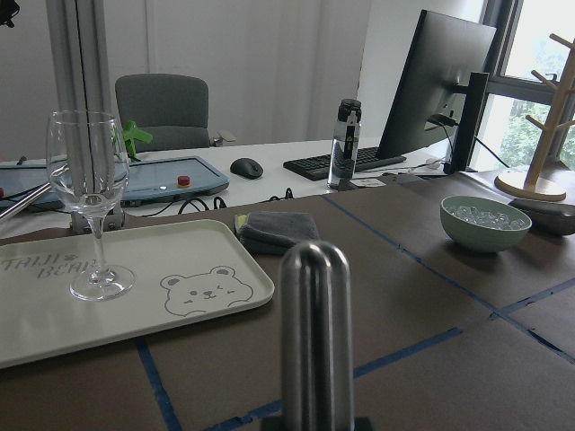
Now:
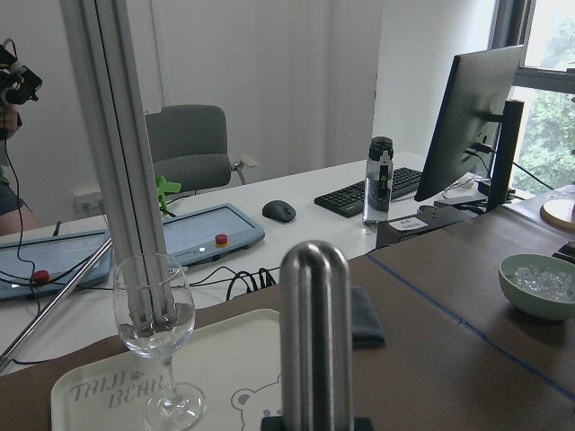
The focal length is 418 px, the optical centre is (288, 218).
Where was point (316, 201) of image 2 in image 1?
[285, 165]
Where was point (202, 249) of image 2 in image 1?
[163, 187]
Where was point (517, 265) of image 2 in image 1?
[460, 204]
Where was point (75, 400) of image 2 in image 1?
[4, 269]
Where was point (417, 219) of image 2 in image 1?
[377, 180]
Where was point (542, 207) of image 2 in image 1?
[497, 177]
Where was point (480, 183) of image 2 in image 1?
[445, 164]
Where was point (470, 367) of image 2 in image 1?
[398, 277]
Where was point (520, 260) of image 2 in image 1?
[463, 201]
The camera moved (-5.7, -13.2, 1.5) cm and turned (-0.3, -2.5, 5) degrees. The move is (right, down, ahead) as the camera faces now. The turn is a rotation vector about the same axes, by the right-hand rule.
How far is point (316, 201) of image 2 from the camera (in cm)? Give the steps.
Same point in image 1: (285, 165)
Lens distortion: small
With the camera's turn undone = (285, 165) rotated by (0.3, 2.5, -5) degrees = (299, 162)
Shift in y = 162 - 201 = -39 px
Pixels from centre = 162 - 218 = -56 px
Depth = (focal length * move down - pixels from centre * move ahead) / shift = (418 * (-13.2) - (-56) * 1.5) / (-39) = (-5517.6 - (-84)) / (-39) = -5433.6 / (-39) = 139.3 cm
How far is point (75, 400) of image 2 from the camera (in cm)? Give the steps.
Same point in image 1: (4, 269)
Lens distortion: small
With the camera's turn undone = (4, 269) rotated by (0.3, 2.5, -5) degrees = (35, 288)
Shift in y = 288 - 400 = -112 px
Pixels from centre = 288 - 218 = 70 px
Depth = (focal length * move down - pixels from centre * move ahead) / shift = (418 * (-13.2) - 70 * 1.5) / (-112) = (-5517.6 - 105) / (-112) = -5622.6 / (-112) = 50.2 cm
